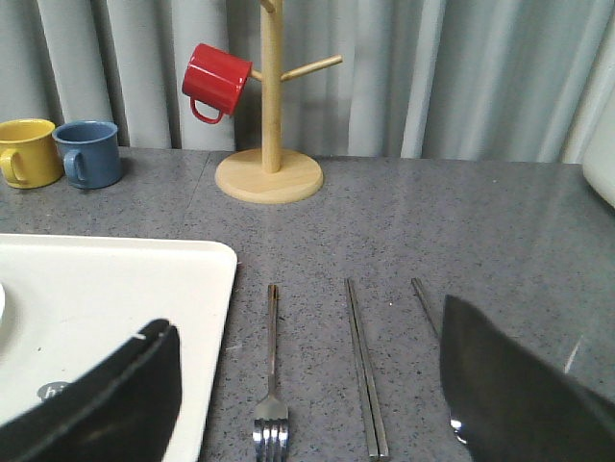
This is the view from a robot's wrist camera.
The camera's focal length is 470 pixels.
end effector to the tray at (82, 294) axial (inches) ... 11.5
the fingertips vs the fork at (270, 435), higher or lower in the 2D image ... higher
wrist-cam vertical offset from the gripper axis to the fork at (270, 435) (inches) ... down 7.1
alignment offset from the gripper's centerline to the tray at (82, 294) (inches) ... left 8.3, down 5.9
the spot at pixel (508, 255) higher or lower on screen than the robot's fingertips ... higher
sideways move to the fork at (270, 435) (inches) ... left 1.1
